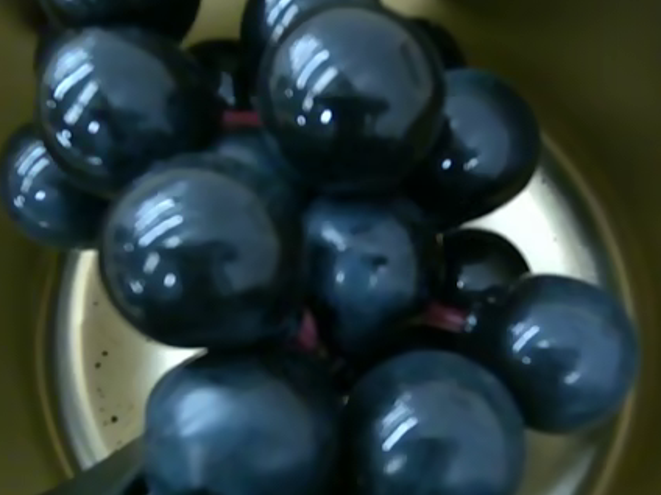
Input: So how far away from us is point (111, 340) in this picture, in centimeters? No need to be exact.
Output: roughly 14 centimeters
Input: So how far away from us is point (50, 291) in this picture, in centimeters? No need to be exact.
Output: roughly 14 centimeters
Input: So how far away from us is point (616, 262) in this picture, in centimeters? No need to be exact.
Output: roughly 12 centimeters
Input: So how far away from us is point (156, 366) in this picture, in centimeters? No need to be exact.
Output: roughly 14 centimeters
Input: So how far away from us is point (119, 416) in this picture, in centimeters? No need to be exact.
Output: roughly 14 centimeters
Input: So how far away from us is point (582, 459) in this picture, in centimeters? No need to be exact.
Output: roughly 12 centimeters
